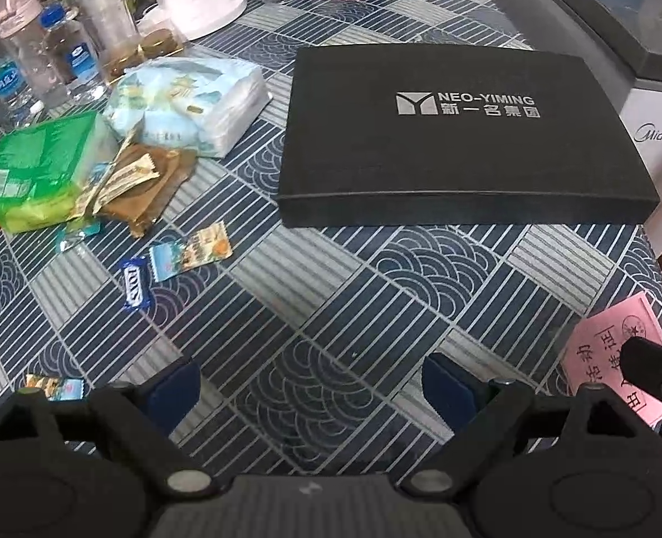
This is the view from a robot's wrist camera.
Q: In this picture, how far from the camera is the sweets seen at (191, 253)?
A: 12 in.
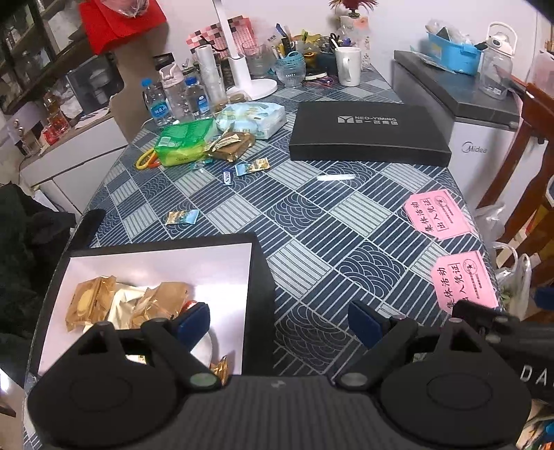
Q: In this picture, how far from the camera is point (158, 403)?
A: 2 in.
